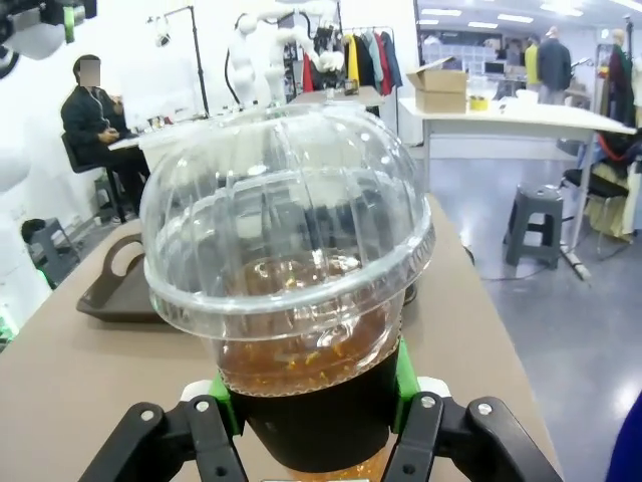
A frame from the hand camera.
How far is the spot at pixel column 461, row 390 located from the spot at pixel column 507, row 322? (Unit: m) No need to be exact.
The straight-line distance between the spot at pixel column 461, row 390 and the spot at pixel column 507, row 322 is 1.48 meters.
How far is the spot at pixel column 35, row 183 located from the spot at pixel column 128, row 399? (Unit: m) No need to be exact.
The straight-line distance between the spot at pixel column 35, row 183 and the spot at pixel column 128, row 399 is 3.11 meters.
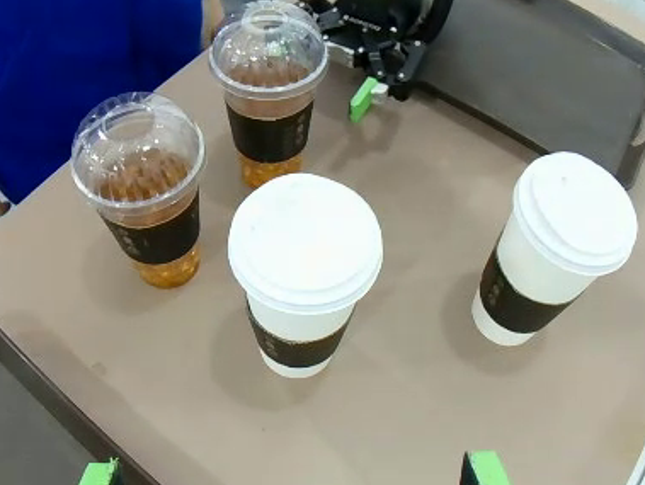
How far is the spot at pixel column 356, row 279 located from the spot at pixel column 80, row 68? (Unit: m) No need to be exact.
The straight-line distance between the spot at pixel column 356, row 279 and the spot at pixel column 80, row 68 is 0.48 meters.
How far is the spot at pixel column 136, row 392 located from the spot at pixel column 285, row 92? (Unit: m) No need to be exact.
The straight-line distance between the spot at pixel column 136, row 392 and the spot at pixel column 285, row 92 is 0.26 meters.
